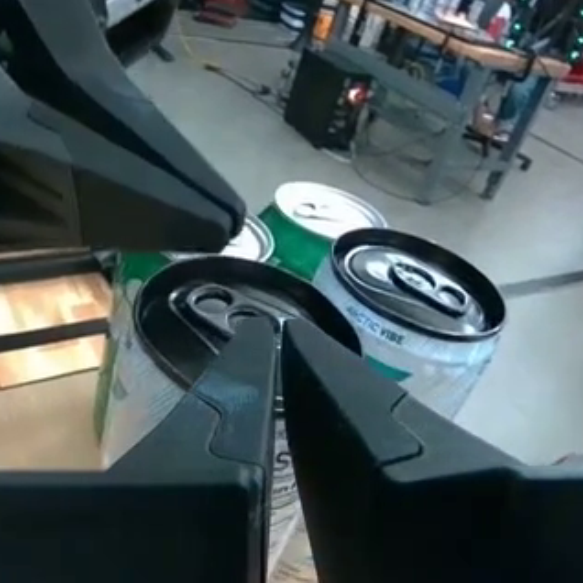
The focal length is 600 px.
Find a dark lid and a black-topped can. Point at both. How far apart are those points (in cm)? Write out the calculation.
Dark lid: pixel (402, 274), depth ≈ 17.8 cm
Black-topped can: pixel (422, 305), depth ≈ 16.9 cm
Gap across the image ≈ 0.9 cm
Depth gap = 17.8 − 16.9 = 0.9 cm
Total distance = √(gap across the image² + depth gap²) = √(0.9² + 0.9²) = 1.3 cm
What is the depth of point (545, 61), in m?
2.991
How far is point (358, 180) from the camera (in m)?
3.182
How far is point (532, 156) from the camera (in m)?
4.324
